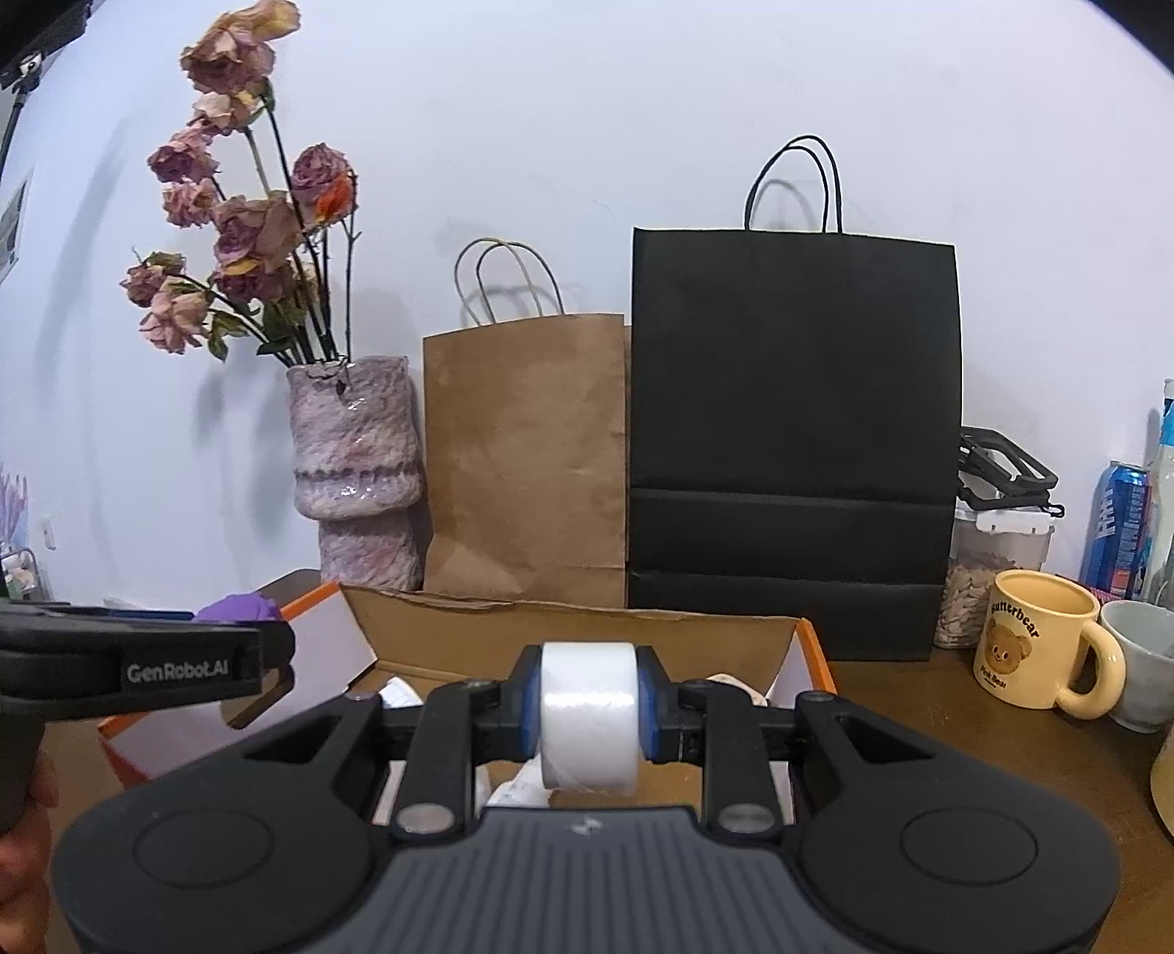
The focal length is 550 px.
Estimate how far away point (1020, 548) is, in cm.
34.4
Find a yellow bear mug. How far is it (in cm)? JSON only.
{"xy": [1041, 621], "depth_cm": 27.6}
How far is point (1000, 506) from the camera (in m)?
0.335
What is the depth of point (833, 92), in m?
0.366
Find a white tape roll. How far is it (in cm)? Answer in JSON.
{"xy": [588, 680], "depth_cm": 10.6}
